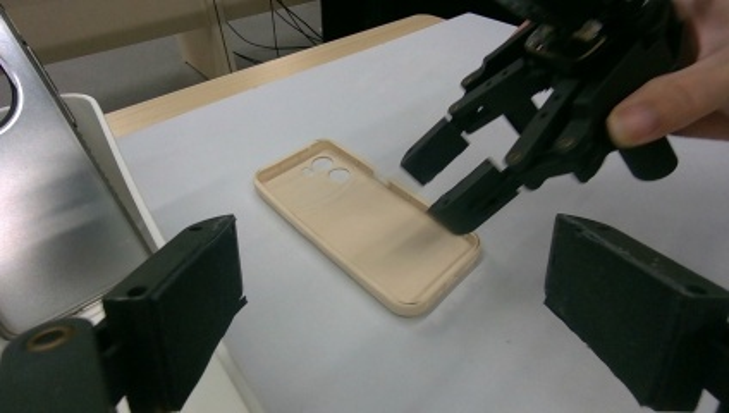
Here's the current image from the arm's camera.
Prompt: From the camera, how far is the spot at (105,30), in millimeters?
Response: ~1332 mm

Prompt: From the camera, how far is the spot at (676,295), in millimeters?
Response: ~62 mm

Prompt: From the camera, how far is the spot at (207,272), in millimeters?
Response: ~78 mm

Prompt: From the camera, how far is the spot at (489,396), in millimeters?
Response: ~186 mm

Prompt: From the camera, how far is the spot at (38,55), in millimeters?
Response: ~1257 mm

